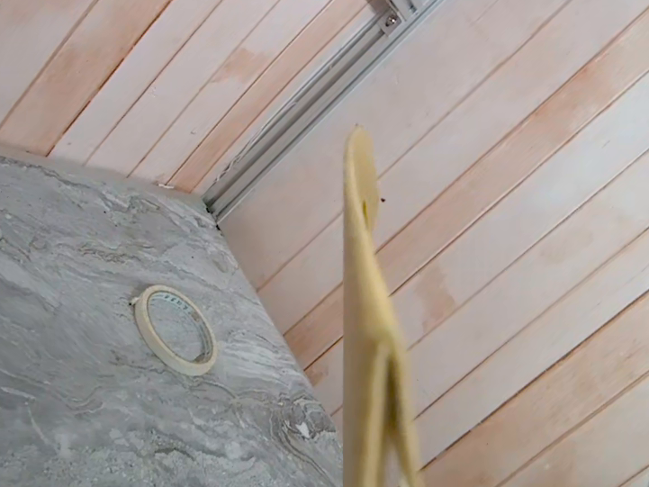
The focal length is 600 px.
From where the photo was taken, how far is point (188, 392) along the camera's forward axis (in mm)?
538

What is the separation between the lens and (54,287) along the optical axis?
1.612ft

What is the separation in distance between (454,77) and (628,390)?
40.8 cm

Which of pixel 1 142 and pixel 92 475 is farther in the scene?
pixel 1 142

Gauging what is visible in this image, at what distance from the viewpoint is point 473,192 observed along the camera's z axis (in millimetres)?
753

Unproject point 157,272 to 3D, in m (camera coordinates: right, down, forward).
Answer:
(-0.167, 0.026, 0.620)

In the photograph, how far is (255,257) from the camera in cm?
85.7

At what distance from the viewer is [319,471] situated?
62.0cm

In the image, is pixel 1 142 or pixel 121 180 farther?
pixel 121 180

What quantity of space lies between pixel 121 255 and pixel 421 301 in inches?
14.63

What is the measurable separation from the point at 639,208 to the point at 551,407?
0.24 metres

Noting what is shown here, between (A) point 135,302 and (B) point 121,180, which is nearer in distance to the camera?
(A) point 135,302

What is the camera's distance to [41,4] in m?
0.51

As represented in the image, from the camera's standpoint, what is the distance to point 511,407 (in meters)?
0.72

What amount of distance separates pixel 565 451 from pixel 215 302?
431 millimetres

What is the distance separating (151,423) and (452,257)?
0.42 meters

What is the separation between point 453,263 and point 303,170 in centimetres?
23.7

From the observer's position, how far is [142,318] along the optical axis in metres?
0.54

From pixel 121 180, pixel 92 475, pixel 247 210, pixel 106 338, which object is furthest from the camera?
pixel 247 210

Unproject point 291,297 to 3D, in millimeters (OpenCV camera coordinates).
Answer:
(-44, 68, 835)

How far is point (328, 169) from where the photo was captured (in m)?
0.82

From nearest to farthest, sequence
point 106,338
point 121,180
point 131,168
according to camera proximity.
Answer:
point 106,338 < point 121,180 < point 131,168

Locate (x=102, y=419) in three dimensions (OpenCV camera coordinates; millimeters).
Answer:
(-157, 116, 446)
